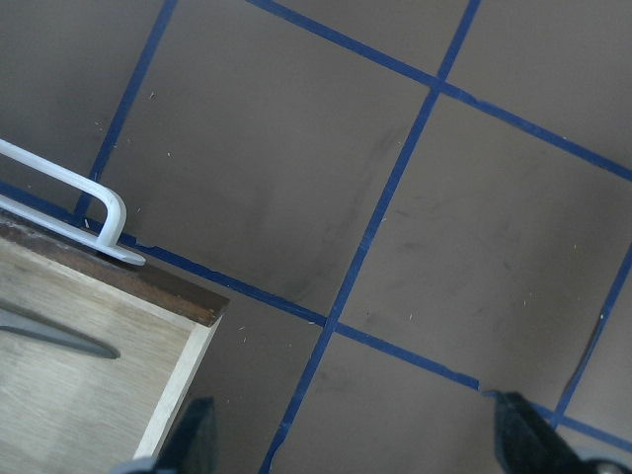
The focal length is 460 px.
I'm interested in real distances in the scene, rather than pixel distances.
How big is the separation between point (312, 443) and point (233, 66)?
35.0 cm

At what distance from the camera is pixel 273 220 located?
411mm

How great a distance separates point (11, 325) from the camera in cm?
28.5

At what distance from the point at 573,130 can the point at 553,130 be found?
1.9 centimetres

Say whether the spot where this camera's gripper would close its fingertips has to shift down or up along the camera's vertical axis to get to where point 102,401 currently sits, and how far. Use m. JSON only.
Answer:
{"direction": "down", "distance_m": 0.047}

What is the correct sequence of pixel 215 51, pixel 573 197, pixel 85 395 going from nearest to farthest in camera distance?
pixel 85 395 < pixel 215 51 < pixel 573 197

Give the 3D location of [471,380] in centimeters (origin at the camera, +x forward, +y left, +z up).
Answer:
(43.2, -14.5, -13.4)

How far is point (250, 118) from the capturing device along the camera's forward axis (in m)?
0.404

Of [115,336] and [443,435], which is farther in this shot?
[443,435]

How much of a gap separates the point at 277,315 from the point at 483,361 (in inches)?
7.79

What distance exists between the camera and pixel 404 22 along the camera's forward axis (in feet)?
1.330

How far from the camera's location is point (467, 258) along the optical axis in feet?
1.389

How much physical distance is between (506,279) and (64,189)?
0.406 metres

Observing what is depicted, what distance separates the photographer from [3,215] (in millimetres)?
235

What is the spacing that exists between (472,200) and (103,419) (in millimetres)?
342

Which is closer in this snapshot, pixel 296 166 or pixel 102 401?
pixel 102 401

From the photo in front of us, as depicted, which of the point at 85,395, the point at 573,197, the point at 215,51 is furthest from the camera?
the point at 573,197

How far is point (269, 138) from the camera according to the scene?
15.98 inches

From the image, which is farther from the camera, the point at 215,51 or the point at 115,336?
the point at 215,51

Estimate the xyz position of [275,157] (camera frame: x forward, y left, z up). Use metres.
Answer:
(0.407, 0.038, 0.072)

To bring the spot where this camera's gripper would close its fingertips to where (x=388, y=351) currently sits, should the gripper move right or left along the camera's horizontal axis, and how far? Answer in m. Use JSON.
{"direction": "right", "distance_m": 0.054}

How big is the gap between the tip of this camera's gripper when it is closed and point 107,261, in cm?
15.3

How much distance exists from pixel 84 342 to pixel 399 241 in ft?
0.869

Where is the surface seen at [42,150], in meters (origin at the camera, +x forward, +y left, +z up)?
(0.397, 0.238, 0.077)

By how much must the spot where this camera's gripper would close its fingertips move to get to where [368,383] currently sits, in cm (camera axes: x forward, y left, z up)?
(26.6, -3.6, -7.7)

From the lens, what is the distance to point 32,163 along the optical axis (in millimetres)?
256

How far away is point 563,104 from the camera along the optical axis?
418mm
